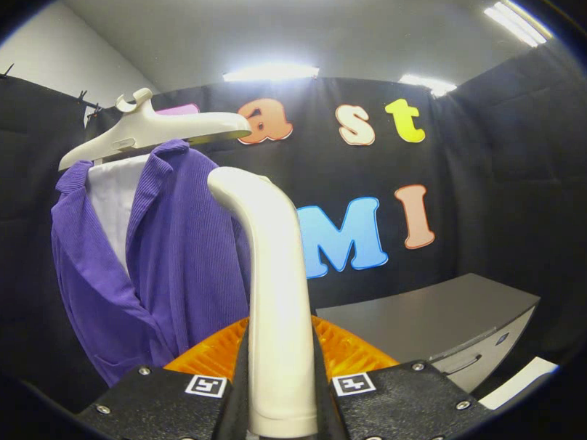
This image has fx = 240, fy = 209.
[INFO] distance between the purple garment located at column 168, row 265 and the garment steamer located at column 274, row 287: 8 inches
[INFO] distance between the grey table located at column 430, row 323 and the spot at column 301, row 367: 18 inches
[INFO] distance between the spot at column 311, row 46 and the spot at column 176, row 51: 58 inches
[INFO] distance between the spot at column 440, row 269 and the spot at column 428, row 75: 127 inches
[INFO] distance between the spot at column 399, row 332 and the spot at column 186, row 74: 130 inches
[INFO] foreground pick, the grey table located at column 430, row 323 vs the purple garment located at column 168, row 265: the purple garment
